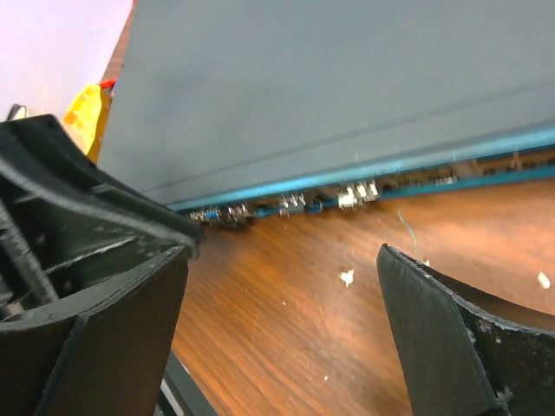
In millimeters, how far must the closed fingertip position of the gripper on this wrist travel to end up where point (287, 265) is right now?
68

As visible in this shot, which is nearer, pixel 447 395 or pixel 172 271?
pixel 447 395

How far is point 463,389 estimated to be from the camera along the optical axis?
0.257 ft

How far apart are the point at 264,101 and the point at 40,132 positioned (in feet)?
0.41

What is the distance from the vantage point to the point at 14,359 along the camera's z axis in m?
0.06

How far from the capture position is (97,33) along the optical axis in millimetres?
582

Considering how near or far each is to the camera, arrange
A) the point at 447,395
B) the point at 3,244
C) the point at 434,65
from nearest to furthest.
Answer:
the point at 447,395, the point at 434,65, the point at 3,244

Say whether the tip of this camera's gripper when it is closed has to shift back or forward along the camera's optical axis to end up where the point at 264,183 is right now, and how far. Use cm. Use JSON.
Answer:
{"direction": "forward", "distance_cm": 3.5}

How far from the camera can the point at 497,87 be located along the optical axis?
0.395 ft

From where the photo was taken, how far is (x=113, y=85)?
51.8 centimetres

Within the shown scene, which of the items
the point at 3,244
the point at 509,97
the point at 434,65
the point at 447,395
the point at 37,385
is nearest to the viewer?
the point at 37,385

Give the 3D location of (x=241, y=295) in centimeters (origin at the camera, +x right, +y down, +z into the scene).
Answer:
(-3.0, 5.6, 23.4)

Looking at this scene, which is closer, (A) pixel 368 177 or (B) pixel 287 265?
(A) pixel 368 177

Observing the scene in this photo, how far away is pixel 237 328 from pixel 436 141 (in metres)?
0.17

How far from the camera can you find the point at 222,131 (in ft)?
0.73

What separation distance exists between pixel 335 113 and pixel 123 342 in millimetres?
131

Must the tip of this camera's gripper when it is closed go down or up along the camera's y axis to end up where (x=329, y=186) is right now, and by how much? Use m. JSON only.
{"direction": "up", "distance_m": 0.031}

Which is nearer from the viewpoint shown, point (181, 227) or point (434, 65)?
point (434, 65)

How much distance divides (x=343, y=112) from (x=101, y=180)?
144mm

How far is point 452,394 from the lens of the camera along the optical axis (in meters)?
0.08

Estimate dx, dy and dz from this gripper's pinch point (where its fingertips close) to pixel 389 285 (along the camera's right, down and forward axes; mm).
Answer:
(43, 10, -16)

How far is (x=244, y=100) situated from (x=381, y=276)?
0.14 m

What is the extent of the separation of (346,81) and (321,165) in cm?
4.4

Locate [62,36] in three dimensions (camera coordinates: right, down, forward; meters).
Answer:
(-0.363, -0.289, 0.551)

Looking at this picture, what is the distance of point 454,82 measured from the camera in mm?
131

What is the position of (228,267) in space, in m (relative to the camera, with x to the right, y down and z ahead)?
(-0.041, 0.039, 0.250)

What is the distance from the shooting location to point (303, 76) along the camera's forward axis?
0.19 m
